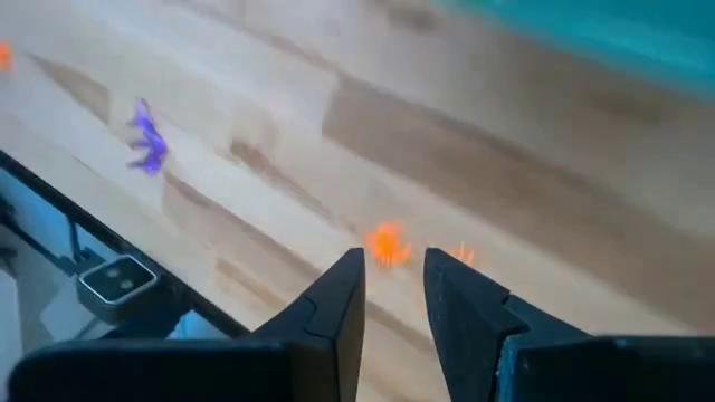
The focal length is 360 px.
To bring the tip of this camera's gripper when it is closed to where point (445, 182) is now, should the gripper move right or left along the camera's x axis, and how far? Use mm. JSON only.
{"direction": "right", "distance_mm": 36}

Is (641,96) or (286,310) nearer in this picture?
(286,310)

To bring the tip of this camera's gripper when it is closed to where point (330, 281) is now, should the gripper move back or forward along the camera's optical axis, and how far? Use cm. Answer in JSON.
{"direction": "back", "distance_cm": 2.8}

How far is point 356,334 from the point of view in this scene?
0.267 feet

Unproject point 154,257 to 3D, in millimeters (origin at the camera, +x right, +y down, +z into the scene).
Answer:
(-194, 51, 335)

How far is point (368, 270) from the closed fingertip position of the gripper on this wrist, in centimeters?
13.8

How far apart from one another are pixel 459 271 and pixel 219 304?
0.283m

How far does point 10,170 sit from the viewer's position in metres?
0.386

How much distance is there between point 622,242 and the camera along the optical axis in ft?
0.585

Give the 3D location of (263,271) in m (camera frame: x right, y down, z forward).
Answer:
(-0.079, 0.055, 0.284)

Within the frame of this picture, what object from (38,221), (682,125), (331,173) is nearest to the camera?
(682,125)

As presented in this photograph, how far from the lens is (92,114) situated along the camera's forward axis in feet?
1.035

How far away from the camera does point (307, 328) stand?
61 mm

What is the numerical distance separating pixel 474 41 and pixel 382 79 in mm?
52

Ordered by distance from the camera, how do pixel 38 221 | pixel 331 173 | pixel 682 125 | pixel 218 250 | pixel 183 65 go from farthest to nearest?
pixel 38 221, pixel 218 250, pixel 183 65, pixel 331 173, pixel 682 125

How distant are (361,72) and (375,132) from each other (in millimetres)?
35

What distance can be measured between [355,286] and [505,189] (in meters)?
0.141

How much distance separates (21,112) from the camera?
0.358 metres

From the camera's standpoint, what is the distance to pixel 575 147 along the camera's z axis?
175 mm

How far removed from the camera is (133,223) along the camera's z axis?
335 millimetres

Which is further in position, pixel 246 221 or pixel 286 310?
pixel 246 221

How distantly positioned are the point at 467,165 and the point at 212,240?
212 millimetres

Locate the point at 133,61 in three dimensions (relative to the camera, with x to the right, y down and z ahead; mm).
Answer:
(-177, -108, 277)

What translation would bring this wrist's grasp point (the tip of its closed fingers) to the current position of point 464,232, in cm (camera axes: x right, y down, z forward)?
(4.8, -0.1, 10.1)

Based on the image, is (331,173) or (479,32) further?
(331,173)

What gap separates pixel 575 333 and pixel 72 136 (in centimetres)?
42.3

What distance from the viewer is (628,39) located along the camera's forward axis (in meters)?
0.155
